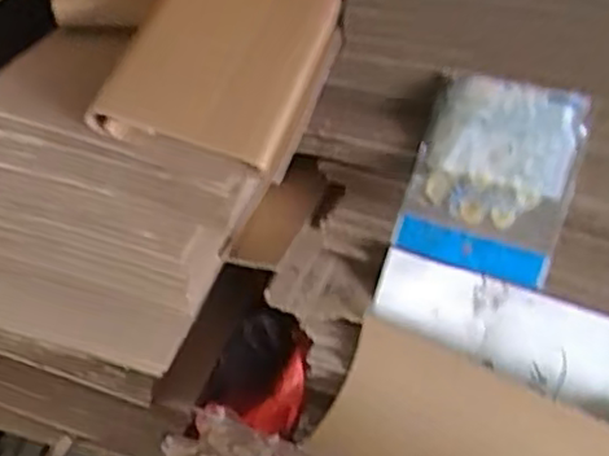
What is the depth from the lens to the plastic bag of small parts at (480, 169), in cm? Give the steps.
Opposite edges: (524, 83), (466, 269)
True size parallel to the image plane ~ 17.3 cm
Size in pixels = sqrt((524 - 466)**2 + (269 - 83)**2) = 195 px
Focal length ~ 740 px
Distance from the camera = focal length * true size / size in pixels = 740 * 17.3 / 195 = 65.7 cm
